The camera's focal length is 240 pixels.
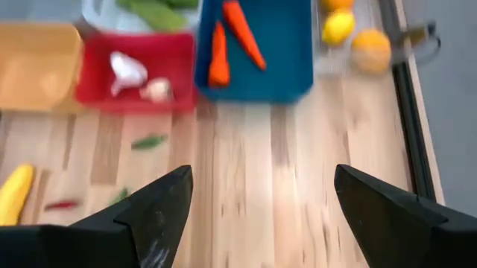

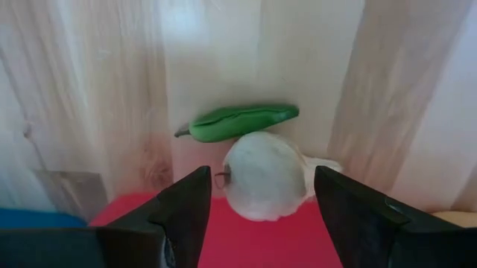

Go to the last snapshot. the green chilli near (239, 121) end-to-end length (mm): 65
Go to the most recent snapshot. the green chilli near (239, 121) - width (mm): 15
